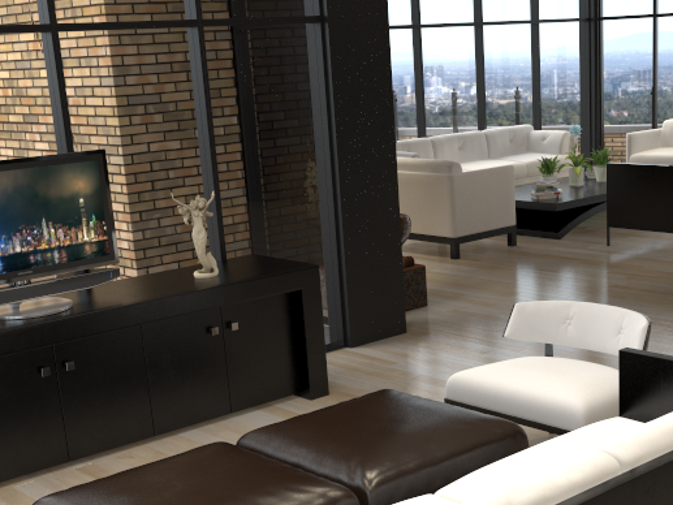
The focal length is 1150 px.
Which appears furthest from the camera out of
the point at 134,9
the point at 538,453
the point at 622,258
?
the point at 622,258

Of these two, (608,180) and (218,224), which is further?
(608,180)

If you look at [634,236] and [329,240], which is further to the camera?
[634,236]

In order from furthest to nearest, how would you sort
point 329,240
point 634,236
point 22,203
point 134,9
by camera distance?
point 634,236 → point 329,240 → point 134,9 → point 22,203

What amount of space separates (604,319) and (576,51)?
1015 cm

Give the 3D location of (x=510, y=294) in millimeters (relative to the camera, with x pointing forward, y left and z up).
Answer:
(8613, -1315, -317)

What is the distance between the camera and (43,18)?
6033 millimetres

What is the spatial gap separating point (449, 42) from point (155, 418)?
8.44 m

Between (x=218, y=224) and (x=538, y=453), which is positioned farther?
(x=218, y=224)

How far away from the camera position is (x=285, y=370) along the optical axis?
6297mm

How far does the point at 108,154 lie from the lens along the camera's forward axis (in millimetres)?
6315

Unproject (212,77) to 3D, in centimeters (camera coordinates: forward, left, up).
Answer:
(668, 69, 97)

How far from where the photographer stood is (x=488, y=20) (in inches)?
538

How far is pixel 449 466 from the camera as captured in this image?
4.08 meters

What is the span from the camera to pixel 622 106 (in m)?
14.8

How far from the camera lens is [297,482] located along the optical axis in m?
3.82

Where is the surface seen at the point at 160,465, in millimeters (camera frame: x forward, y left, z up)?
(4075, 622, -754)

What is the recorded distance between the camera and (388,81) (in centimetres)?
738

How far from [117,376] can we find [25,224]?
2.73 feet

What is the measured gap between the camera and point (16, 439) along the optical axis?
5.35 metres

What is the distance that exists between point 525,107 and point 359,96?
7346 millimetres

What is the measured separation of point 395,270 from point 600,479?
469 centimetres

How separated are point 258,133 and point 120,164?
3.01 feet
